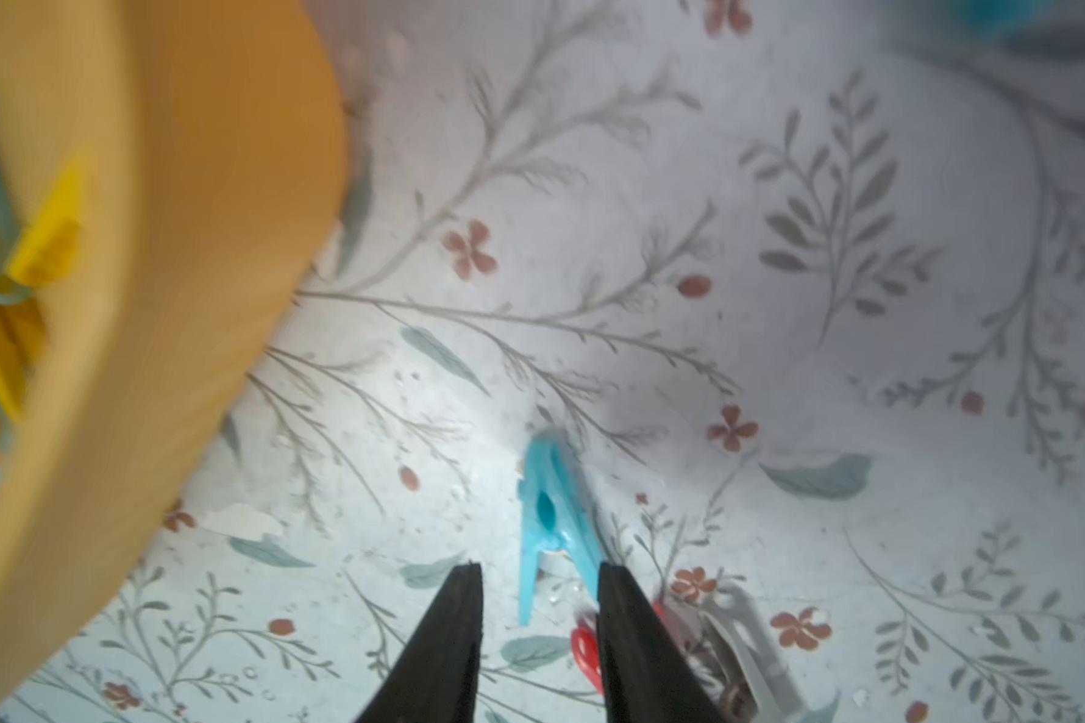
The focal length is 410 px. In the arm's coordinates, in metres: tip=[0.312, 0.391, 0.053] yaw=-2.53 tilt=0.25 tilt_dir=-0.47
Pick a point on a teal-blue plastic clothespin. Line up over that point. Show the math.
Teal-blue plastic clothespin: at (557, 527)
Where the gripper would land: (549, 529)
Offset right in the picture: about 0.002 m
Offset up in the picture: about 0.001 m
Picture right, in the arm's axes = (cos(yaw), sin(yaw)) = (cos(-2.53), sin(-2.53)) = (-0.819, -0.574)
Picture up, in the arm's axes = (-sin(yaw), cos(yaw)) = (0.574, -0.819)
Move = offset right * picture right + offset up * picture up = 0.002 * (-0.819, -0.574) + 0.001 * (0.574, -0.819) = (-0.001, -0.002) m
Goal = tip + move = (0.312, 0.391) + (-0.001, -0.002) = (0.311, 0.389) m
Length of the move = sqrt((-0.001)^2 + (-0.002)^2) = 0.002 m
Already lined up (within 0.02 m)? 0.002 < 0.02, so yes
